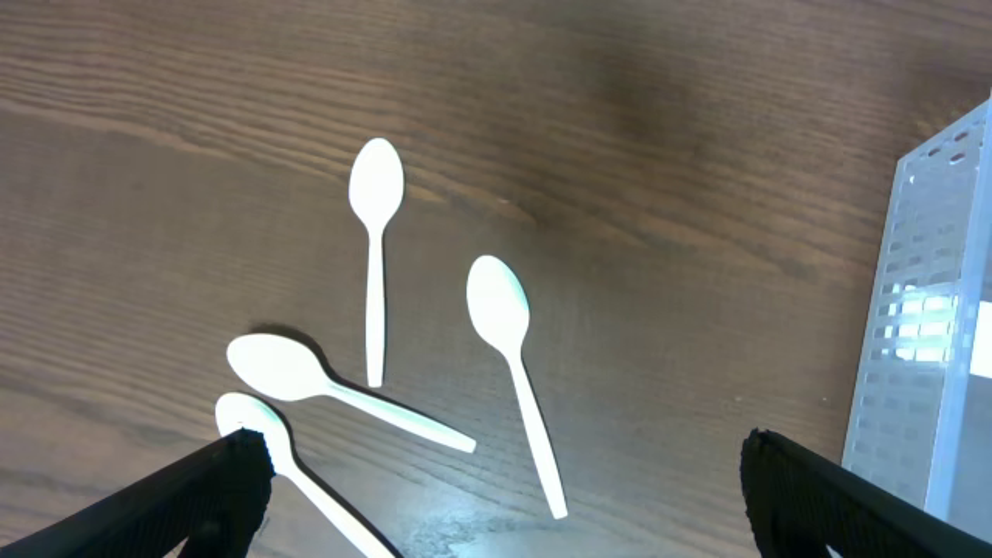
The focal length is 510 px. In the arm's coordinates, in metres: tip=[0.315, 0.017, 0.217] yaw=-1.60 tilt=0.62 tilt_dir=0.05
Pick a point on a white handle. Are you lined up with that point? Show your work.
White handle: pixel (535, 428)
Going straight down, the gripper lands at: (517, 392)
Offset right in the picture ≈ 0.012 m
Offset up in the picture ≈ -0.022 m
Picture right, in the arm's axes = (cos(yaw), sin(yaw)) = (cos(-1.60), sin(-1.60)) = (-0.029, -1.000)
Picture up, in the arm's axes = (-sin(yaw), cos(yaw)) = (1.000, -0.029)
Move = offset right × picture right + offset up × picture up = 0.012 × (-0.029, -1.000) + (-0.022) × (1.000, -0.029) = (-0.022, -0.011) m
Target = tip + move = (0.315, 0.017) + (-0.022, -0.011) = (0.293, 0.006) m
Distance to move = √((-0.022)² + (-0.011)²) = 0.025 m
Lined up (within 0.02 m)? 0.025 ≥ 0.02, so no
